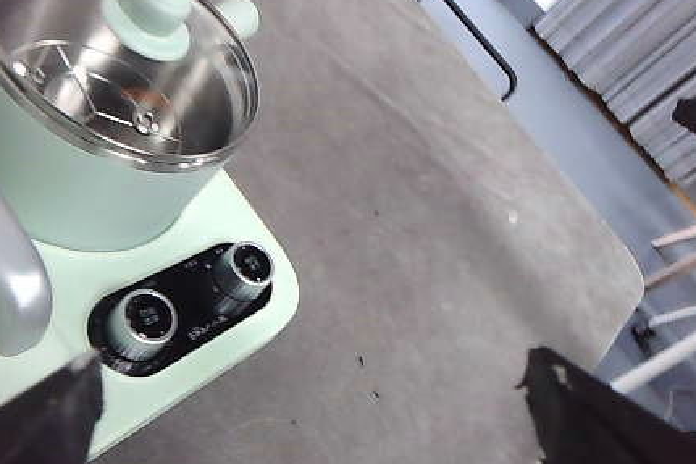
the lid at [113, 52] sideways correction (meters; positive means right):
-0.106
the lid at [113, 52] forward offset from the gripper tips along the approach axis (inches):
11.1
